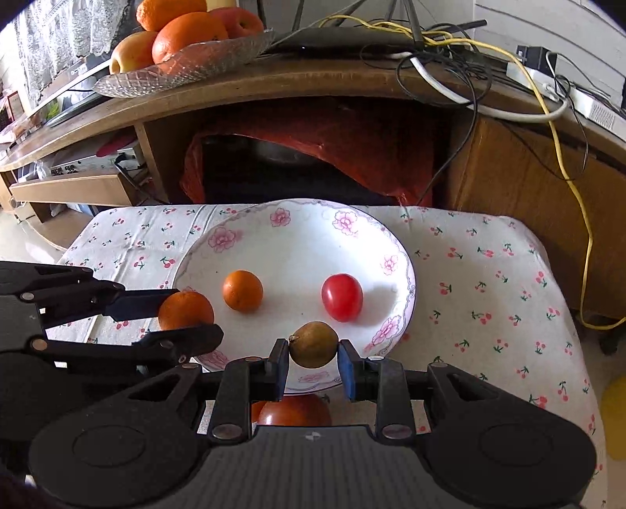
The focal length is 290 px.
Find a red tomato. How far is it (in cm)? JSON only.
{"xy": [341, 296], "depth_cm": 19.6}
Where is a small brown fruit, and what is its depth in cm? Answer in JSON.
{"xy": [314, 345], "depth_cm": 13.3}
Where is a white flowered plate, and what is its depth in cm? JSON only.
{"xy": [297, 235], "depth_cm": 26.1}
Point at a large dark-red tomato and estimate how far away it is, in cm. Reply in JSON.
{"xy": [294, 410], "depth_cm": 14.2}
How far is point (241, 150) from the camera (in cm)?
37.5
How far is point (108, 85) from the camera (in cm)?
21.2
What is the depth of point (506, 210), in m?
0.271
